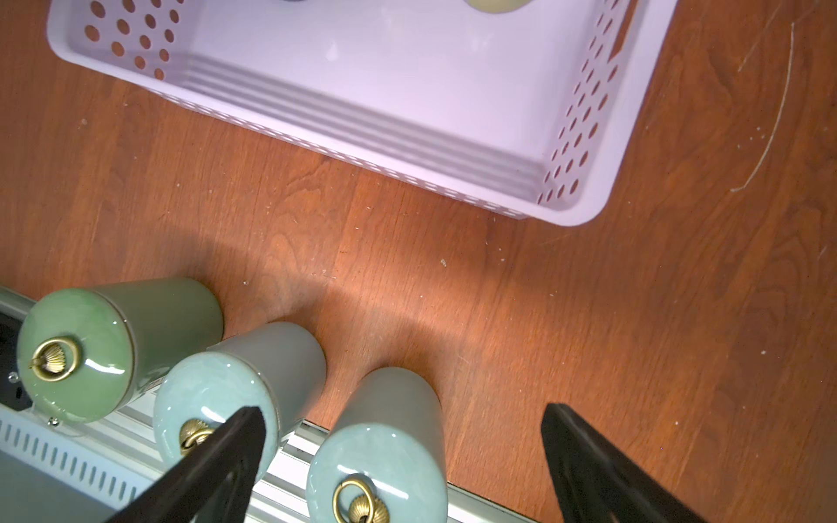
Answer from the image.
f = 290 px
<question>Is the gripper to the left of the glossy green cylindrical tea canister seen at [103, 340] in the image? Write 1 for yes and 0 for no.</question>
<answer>0</answer>
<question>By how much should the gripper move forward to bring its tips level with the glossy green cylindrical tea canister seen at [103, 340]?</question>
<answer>The glossy green cylindrical tea canister seen at [103, 340]: 6.9 cm.</answer>
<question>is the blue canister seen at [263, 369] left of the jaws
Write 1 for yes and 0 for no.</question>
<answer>1</answer>
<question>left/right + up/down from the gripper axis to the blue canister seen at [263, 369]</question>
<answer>The alignment correction needed for the blue canister seen at [263, 369] in the tool frame is 8.6 cm left and 4.5 cm down.</answer>
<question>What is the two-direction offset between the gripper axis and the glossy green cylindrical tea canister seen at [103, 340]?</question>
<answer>The alignment correction needed for the glossy green cylindrical tea canister seen at [103, 340] in the gripper frame is 17.8 cm left and 2.9 cm down.</answer>
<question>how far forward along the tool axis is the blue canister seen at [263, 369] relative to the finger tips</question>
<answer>6.5 cm in the pointing direction.</answer>
